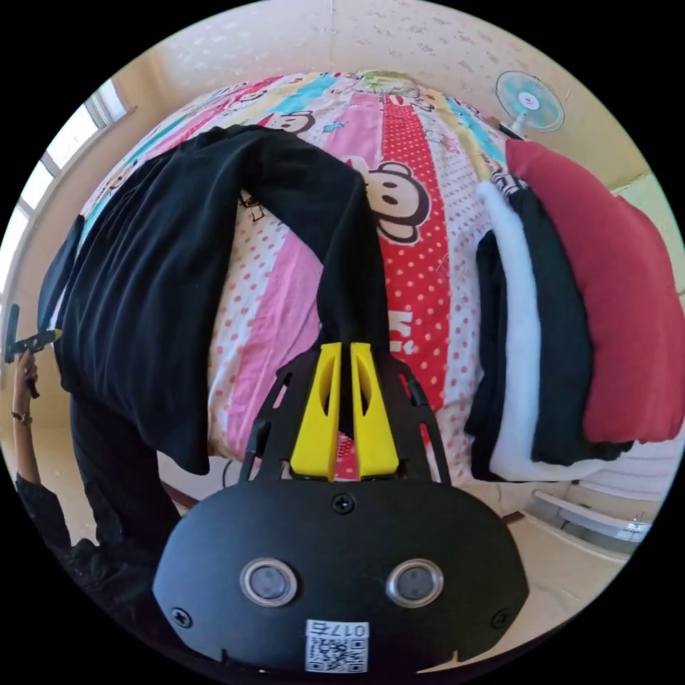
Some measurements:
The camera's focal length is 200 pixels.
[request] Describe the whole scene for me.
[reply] A gripper with yellow jaws is reaching toward a black garment spread out on a bed with a bright, striped and dotted cartoon-print cover. To the right is a pile of folded fabric in red, black and white, with a fan behind it. There are windows on the left, where a person's raised arm holding a black device can also be seen.
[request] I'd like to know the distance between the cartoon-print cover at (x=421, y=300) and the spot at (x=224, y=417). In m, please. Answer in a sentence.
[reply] The distance is about 0.277 meters.
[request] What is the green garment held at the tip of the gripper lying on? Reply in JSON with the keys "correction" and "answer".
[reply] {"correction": "The garment at the tip of the gripper is black, not green.", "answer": "It is lying on a bed with a colourful printed cover."}
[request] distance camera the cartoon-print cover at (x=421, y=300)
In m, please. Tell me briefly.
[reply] 0.238 meters.
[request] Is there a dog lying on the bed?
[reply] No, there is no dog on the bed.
